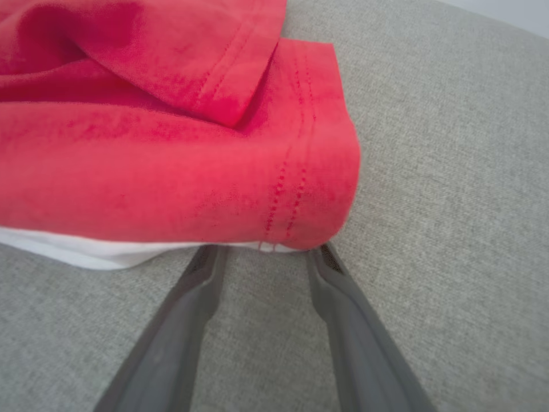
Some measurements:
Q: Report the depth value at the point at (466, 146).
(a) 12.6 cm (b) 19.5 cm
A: a
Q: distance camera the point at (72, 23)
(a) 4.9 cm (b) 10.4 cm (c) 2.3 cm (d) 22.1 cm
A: b
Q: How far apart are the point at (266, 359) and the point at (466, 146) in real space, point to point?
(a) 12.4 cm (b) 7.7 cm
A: a
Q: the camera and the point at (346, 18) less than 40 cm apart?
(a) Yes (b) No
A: a
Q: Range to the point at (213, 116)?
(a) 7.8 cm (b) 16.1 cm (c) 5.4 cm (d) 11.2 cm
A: d
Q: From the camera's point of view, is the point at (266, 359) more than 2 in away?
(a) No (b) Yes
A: b
